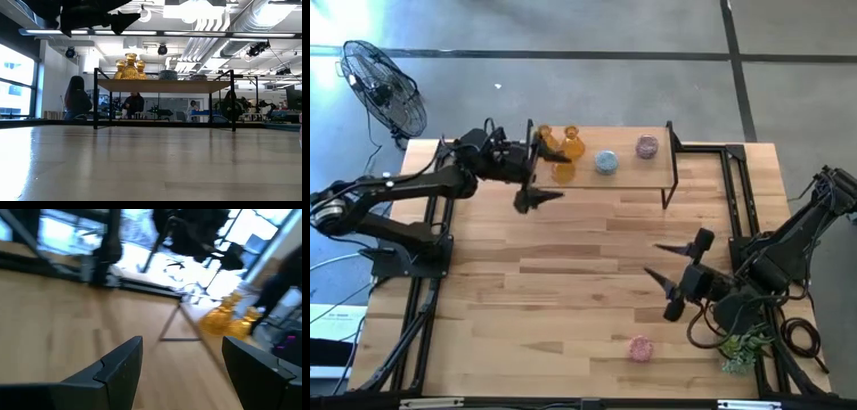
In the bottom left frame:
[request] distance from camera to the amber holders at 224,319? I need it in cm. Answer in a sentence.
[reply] That's 45.7 centimeters.
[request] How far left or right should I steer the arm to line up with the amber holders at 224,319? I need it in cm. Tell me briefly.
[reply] Maybe 12.9 centimeters right.
